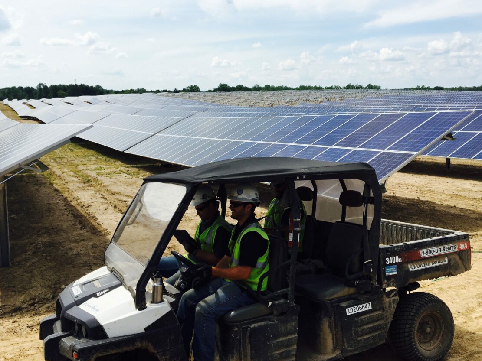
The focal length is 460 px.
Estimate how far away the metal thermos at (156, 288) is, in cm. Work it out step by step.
Edge pixels: (157, 273), (156, 303)
Actual size across the line of sight ≈ 23.5 cm
Apparent size = √((157 − 156)² + (303 − 273)²) = 30 px
Depth = focal length × actual size / apparent size = 460 × 23.5 / 30 = 360.3 cm
